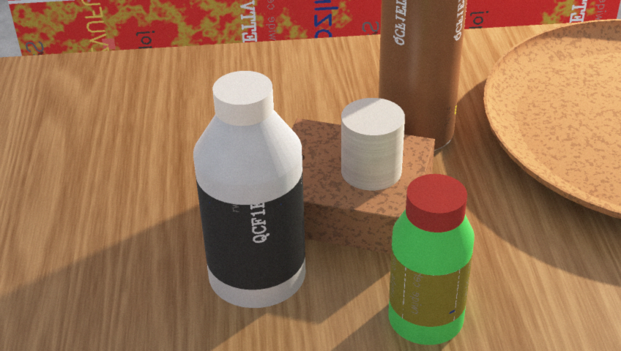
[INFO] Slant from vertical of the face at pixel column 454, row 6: 0°
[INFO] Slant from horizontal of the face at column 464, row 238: 66°
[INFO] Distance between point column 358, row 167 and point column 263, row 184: 94 mm
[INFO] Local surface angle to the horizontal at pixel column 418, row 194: 0°
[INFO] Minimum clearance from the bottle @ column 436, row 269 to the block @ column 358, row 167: 26 mm
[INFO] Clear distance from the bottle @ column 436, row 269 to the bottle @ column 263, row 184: 53 mm
